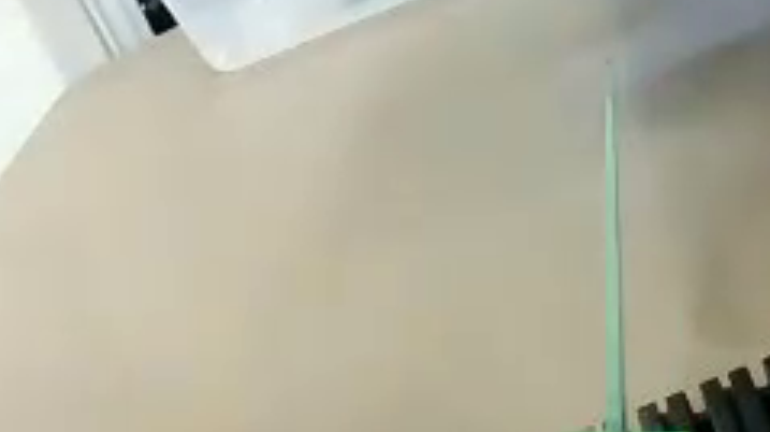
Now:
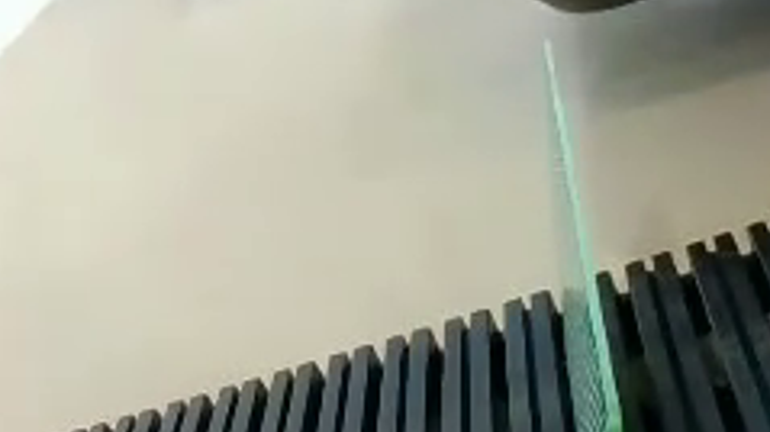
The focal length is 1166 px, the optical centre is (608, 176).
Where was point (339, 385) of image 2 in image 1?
out of view
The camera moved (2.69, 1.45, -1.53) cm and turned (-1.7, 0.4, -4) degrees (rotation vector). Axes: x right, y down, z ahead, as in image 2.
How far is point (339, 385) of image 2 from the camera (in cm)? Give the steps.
Match in image 1: out of view, so can't triangulate
Depth: about 27.4 cm
